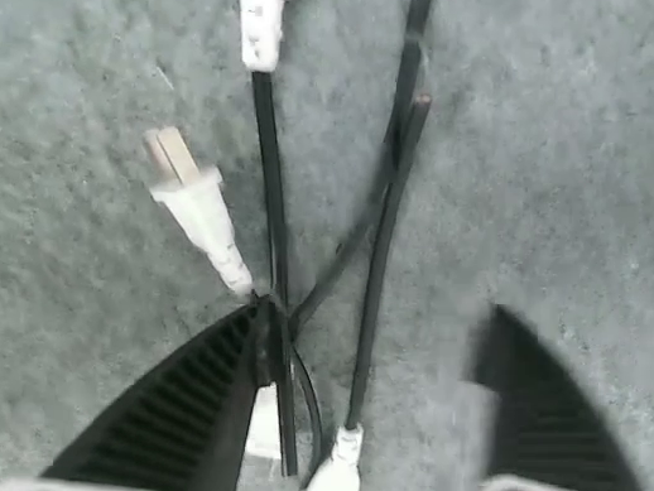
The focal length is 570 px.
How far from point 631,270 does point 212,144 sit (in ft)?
0.52

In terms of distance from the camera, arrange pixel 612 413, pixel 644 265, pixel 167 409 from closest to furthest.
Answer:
pixel 167 409 < pixel 644 265 < pixel 612 413

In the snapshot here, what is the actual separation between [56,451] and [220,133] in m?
0.15

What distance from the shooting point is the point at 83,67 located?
0.16 m

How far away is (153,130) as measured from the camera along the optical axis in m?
0.17

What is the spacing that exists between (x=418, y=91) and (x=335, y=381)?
11.6 cm

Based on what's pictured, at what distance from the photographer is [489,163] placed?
188mm

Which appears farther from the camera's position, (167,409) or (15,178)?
(15,178)

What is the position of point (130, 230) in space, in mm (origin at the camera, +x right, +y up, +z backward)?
(-65, 5, -188)

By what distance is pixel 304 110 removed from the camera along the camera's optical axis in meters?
0.17

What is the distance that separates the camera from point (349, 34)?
0.16m

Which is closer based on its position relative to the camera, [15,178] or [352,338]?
[15,178]

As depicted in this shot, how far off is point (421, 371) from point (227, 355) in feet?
0.45

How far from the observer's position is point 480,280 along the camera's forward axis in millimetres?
211

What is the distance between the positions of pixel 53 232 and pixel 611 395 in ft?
0.74

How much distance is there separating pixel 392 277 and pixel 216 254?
0.06 m

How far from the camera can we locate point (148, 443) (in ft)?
0.29

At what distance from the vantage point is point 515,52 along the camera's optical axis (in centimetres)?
17.1

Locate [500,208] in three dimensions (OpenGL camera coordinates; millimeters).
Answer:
(59, 13, -197)

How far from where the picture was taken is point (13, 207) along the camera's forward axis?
7.09 inches

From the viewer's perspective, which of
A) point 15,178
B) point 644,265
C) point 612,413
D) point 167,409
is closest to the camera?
point 167,409

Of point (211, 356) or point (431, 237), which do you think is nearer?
point (211, 356)

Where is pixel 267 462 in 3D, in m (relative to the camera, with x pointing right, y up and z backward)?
(-0.025, -0.091, -0.247)
